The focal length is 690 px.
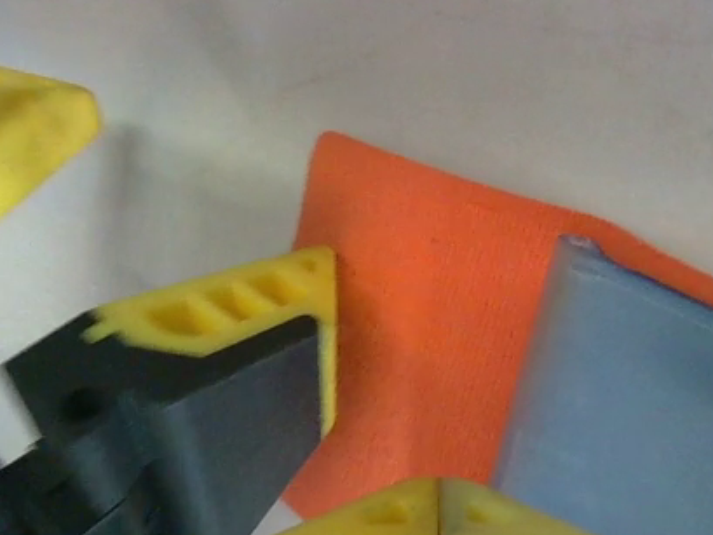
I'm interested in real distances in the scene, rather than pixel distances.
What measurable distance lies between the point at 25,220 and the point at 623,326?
251 millimetres

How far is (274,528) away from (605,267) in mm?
141

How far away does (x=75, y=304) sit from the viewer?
0.277 m

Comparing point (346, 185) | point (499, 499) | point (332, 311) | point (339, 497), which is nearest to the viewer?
point (499, 499)

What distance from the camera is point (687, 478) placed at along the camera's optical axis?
0.122 metres

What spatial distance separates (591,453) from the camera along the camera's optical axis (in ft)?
0.443

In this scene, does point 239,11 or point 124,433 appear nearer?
point 124,433

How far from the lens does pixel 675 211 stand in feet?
0.393

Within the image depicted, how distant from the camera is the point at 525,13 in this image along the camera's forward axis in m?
0.133

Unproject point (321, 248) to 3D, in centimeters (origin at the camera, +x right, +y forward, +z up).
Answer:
(-0.8, 16.4, 0.5)

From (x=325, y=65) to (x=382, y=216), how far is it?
41 millimetres

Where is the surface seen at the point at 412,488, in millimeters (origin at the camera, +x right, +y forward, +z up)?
(7, 86, -28)

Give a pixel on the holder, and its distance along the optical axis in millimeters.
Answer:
(433, 321), 159 millimeters

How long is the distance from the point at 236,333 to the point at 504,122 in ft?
0.225

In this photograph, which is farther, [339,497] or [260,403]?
[339,497]

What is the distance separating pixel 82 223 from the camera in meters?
0.263

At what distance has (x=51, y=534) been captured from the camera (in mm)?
114

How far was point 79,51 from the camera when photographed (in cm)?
24.3
